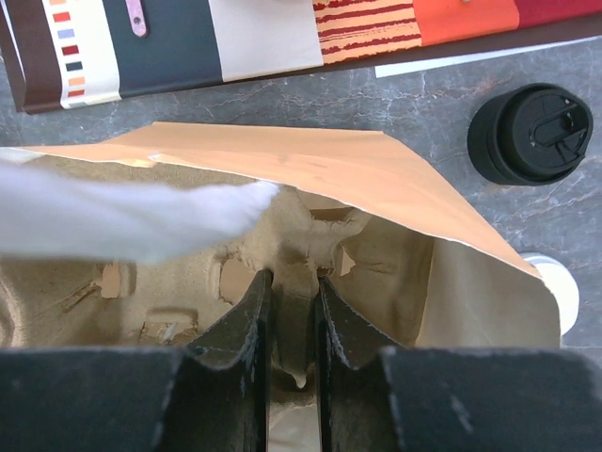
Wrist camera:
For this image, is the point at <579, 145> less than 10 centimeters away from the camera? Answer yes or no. no
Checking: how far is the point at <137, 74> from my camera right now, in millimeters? 331 millimeters
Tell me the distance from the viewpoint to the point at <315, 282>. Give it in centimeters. 12.5 centimeters
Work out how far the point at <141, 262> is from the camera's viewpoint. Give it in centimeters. 15.3 centimeters
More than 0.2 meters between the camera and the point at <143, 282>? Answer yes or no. no
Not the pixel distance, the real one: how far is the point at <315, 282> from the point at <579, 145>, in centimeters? 31.2 centimeters
